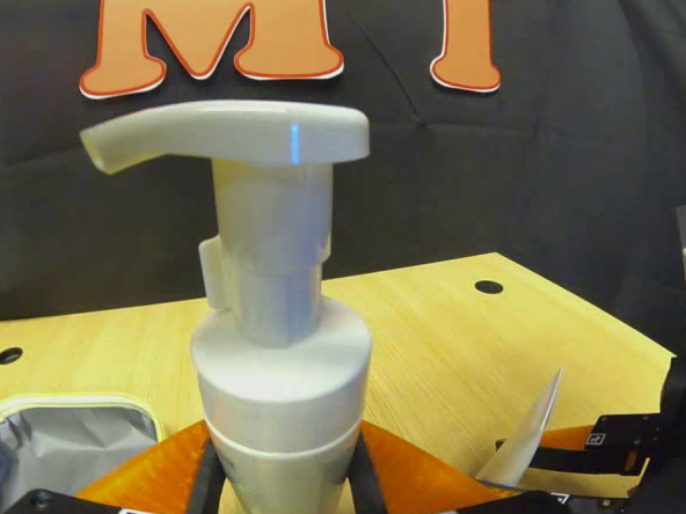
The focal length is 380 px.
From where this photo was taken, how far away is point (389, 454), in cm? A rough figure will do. The depth is 11 cm.
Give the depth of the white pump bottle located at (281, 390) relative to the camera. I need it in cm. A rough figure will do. I'd estimate 8 cm.
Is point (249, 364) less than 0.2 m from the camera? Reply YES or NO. YES
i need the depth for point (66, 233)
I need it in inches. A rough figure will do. Approximately 19 in.
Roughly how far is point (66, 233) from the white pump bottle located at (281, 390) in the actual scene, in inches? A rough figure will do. ~23 in
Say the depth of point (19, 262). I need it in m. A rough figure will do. Close to 0.46 m.
